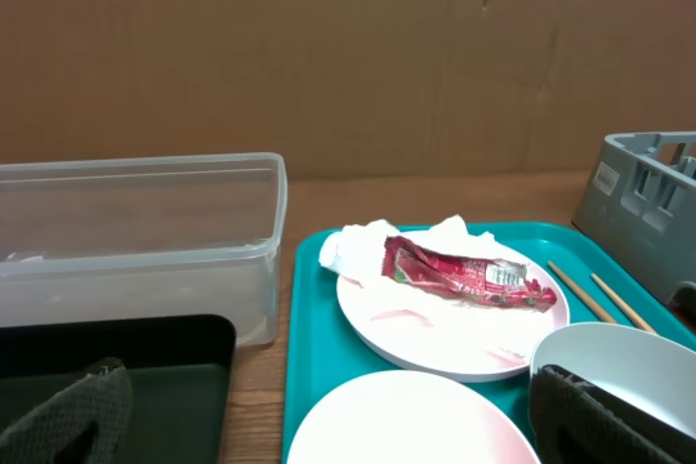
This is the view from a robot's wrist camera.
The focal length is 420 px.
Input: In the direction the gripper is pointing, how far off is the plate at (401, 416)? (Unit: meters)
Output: 0.091 meters more.
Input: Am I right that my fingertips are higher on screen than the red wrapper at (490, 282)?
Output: No.
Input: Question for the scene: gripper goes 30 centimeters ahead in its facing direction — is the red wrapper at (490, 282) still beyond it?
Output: No.
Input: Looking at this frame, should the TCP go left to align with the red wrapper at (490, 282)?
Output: No.
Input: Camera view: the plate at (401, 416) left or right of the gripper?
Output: My answer: right.
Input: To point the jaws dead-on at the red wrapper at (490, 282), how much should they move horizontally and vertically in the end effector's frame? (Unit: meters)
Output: The gripper should go 0.127 meters right and 0.112 meters down.
